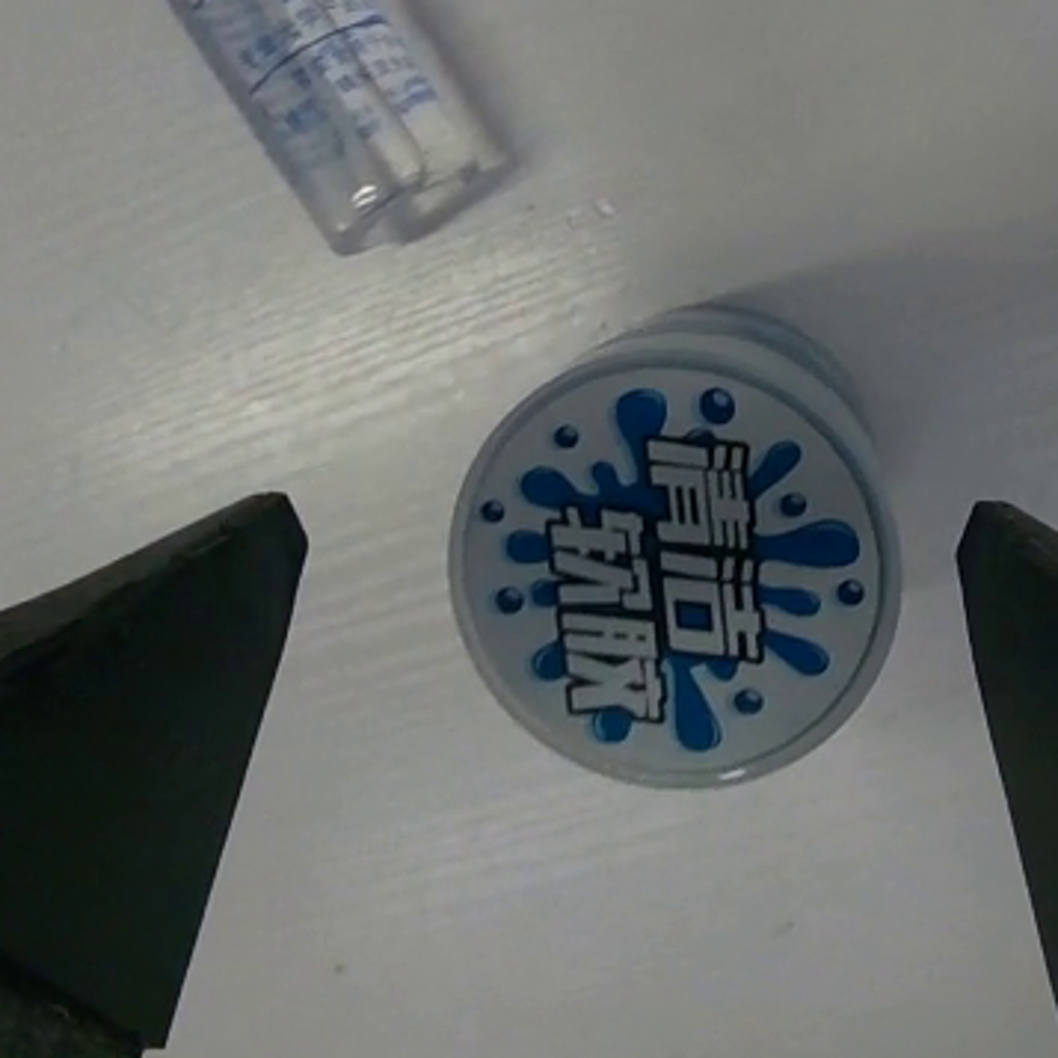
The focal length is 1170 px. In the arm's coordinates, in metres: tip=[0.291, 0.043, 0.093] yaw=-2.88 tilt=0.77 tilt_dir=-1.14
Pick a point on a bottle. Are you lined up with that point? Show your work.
Bottle: at (351, 99)
Spot straight below the gripper: (638, 511)
Error right in the image: about -0.058 m
Error up in the image: about 0.061 m
Image right, in the arm's axes = (cos(yaw), sin(yaw)) = (cos(-2.88), sin(-2.88)) = (-0.966, -0.259)
Image up, in the arm's axes = (-sin(yaw), cos(yaw)) = (0.259, -0.966)
Move = error right * image right + error up * image up = -0.058 * (-0.966, -0.259) + 0.061 * (0.259, -0.966) = (0.072, -0.044) m
Goal = tip + move = (0.291, 0.043) + (0.072, -0.044) = (0.363, -0.001) m
Distance to move = sqrt(0.072^2 + (-0.044)^2) = 0.084 m
Lined up (within 0.02 m)? 0.084 >= 0.02, so no
